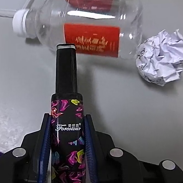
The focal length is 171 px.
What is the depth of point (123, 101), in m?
0.159
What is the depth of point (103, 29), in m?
0.124
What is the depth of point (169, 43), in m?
0.133
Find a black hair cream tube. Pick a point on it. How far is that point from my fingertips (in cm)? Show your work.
Where the fingertips would meet: at (69, 125), depth ≈ 12.9 cm
Black hair cream tube: at (68, 134), depth ≈ 10.3 cm
Forward = object depth - fingertip depth = 10.3 - 12.9 = -2.6 cm
Right of the fingertips ≈ -0.1 cm
Down from the fingertips ≈ -0.1 cm
Straight-line distance = √(forward² + right² + down²) = √((-2.6)² + (-0.1)² + (-0.1)²) = 2.6 cm
